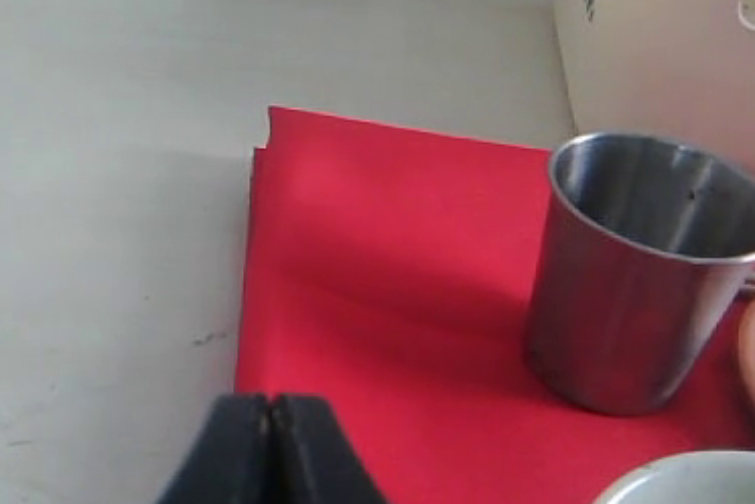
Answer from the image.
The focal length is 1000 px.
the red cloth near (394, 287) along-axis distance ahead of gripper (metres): 0.261
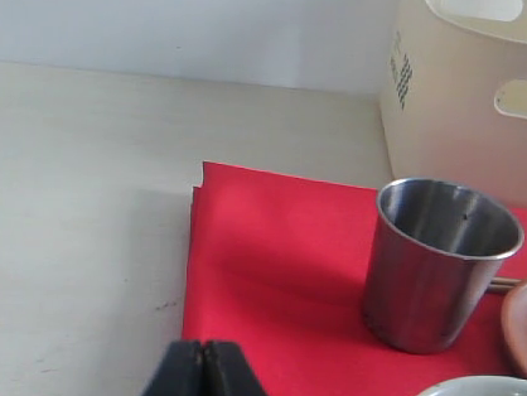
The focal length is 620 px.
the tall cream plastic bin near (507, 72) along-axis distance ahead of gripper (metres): 0.327
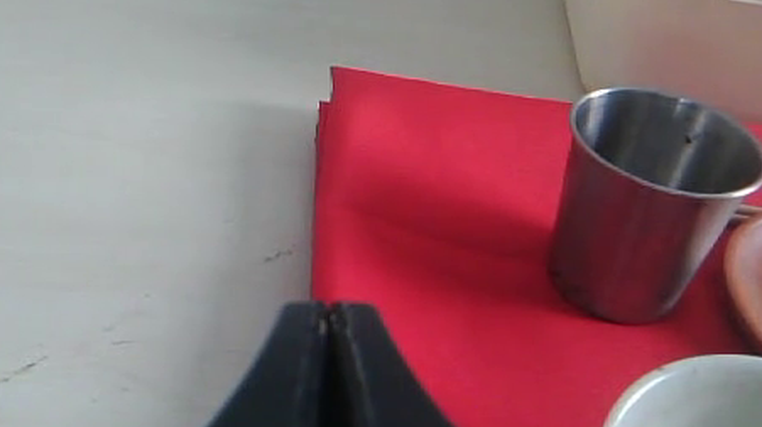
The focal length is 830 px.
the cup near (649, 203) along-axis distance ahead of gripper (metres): 0.187
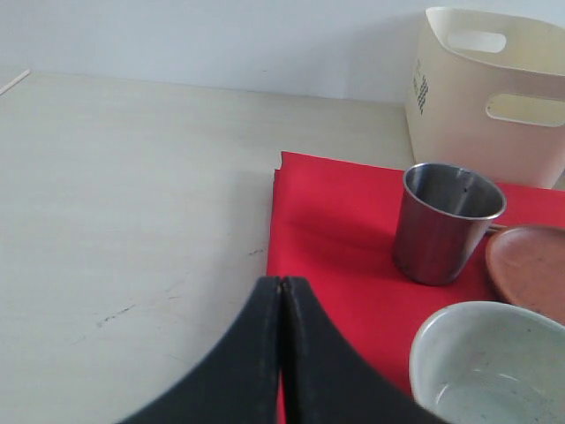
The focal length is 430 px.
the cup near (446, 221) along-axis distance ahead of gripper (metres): 0.187
